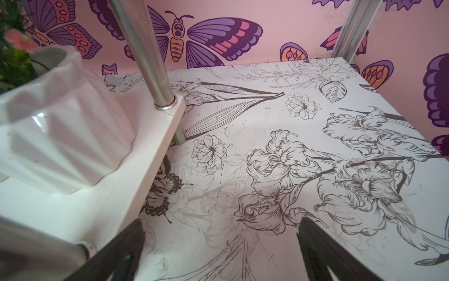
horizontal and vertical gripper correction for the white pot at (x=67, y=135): 10 centimetres left / 4 centimetres up.
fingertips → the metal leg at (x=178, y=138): 16 centimetres.
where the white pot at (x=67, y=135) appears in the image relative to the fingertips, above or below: Above.
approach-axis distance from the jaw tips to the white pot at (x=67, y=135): 3 centimetres.
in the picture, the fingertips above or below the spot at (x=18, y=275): Above.
